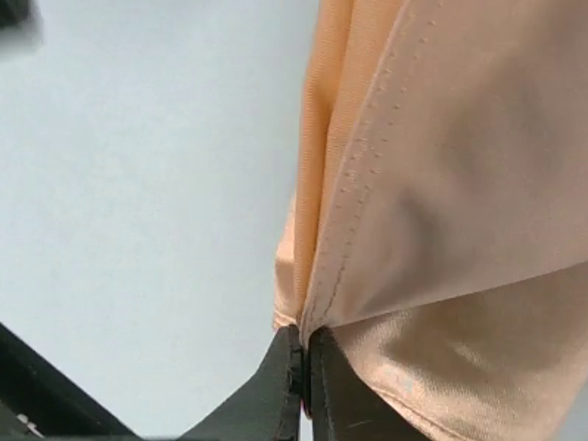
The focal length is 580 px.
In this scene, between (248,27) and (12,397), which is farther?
(12,397)

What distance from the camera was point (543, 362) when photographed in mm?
151

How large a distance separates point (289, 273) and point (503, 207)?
69mm

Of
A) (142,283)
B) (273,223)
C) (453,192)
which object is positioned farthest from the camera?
(142,283)

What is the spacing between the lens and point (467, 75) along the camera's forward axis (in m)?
0.13

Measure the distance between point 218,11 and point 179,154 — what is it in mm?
43

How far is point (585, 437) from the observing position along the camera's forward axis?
16.3 cm

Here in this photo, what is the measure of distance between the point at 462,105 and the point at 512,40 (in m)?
0.02

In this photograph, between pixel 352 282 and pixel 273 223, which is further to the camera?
pixel 273 223

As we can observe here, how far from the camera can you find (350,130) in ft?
0.47

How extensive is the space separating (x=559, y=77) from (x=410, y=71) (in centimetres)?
3.2

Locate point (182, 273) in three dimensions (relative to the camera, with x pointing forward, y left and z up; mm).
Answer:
(197, 37, -18)

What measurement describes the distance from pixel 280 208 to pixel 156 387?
9.7 cm

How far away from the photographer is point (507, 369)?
15.4 centimetres

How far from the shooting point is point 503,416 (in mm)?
159

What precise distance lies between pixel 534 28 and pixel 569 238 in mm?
48

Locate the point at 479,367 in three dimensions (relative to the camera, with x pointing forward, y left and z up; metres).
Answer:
(0.157, -0.052, -0.040)

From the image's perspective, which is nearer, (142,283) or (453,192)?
(453,192)

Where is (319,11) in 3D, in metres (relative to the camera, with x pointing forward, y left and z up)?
(0.148, -0.006, 0.052)

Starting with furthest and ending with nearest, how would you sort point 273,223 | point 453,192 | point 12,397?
point 12,397 > point 273,223 > point 453,192

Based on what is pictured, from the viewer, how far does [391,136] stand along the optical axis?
0.14 m

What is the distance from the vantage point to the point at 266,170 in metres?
0.17

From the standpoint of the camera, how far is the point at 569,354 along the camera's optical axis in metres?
0.15
